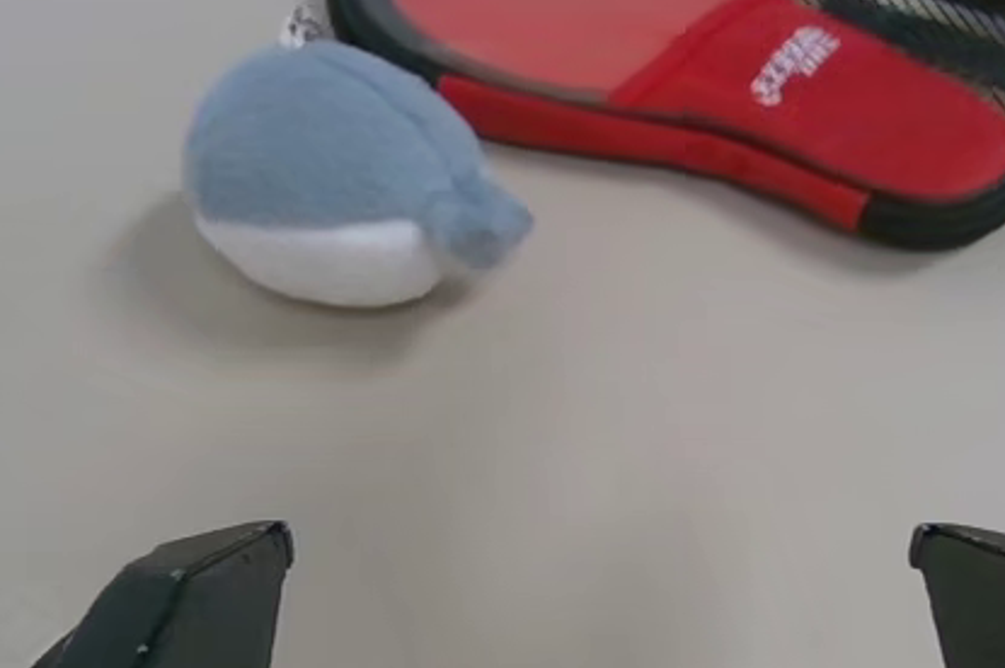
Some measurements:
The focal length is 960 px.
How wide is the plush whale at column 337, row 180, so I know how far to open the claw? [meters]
Best guess: 0.074 m.
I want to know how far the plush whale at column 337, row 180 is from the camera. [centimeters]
Somewhere near 22.1 cm.
